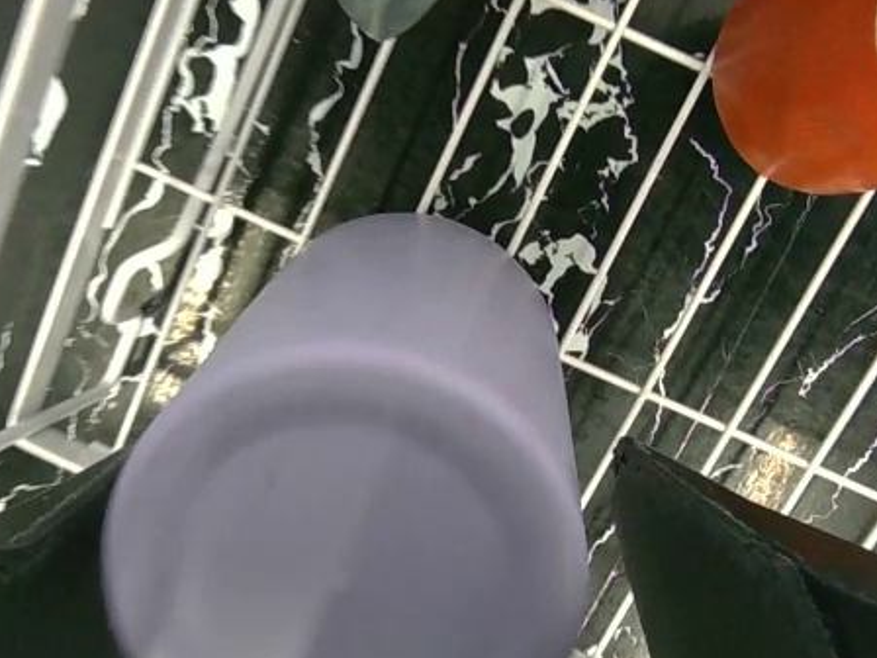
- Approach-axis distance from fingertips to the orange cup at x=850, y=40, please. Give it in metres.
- I'd say 0.063 m.
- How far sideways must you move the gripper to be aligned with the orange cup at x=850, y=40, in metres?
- From here, 0.091 m right.
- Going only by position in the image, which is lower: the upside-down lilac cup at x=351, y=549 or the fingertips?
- In the image, the upside-down lilac cup at x=351, y=549 appears lower than the fingertips.
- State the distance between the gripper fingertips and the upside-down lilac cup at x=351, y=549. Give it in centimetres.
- 6.0 cm.
